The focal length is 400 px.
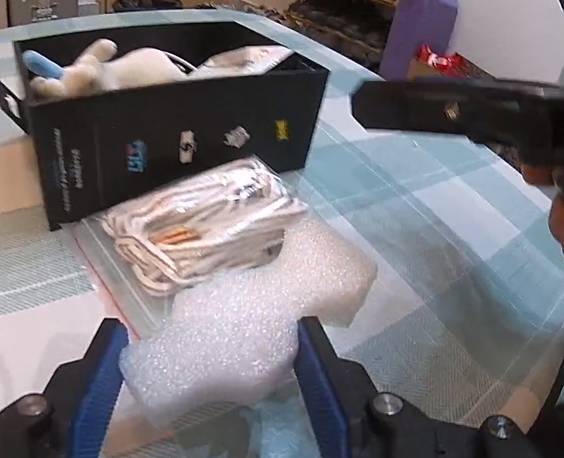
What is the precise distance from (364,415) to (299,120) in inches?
7.92

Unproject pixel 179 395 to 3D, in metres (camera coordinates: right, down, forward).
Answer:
(-0.027, 0.046, 0.102)

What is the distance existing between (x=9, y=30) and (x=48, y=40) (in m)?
0.363

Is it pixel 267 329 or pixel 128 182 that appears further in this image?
pixel 128 182

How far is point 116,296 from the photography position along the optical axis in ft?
0.550

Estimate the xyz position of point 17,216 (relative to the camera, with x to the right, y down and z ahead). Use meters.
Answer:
(-0.145, -0.007, 0.189)

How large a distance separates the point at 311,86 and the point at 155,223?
0.127m

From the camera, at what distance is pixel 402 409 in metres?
0.079

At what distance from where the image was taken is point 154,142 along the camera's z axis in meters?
0.193

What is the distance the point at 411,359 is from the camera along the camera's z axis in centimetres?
18.1

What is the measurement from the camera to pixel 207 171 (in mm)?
229

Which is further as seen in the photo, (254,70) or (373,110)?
(254,70)

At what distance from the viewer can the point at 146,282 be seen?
0.550 feet

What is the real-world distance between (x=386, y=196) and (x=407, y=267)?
69mm

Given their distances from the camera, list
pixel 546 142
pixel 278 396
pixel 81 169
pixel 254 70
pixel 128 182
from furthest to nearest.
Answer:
pixel 254 70 > pixel 128 182 > pixel 81 169 > pixel 278 396 > pixel 546 142

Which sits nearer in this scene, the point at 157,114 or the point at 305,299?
the point at 305,299

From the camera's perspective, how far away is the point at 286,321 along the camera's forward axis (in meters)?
0.122

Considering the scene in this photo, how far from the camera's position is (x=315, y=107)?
0.251 m

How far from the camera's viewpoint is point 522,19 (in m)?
1.163

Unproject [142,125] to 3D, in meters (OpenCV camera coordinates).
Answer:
(-0.067, -0.051, 0.183)

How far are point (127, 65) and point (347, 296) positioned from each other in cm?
17.2

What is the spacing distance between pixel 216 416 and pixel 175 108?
14.3 centimetres

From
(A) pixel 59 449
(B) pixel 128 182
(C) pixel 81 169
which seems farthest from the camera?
(B) pixel 128 182
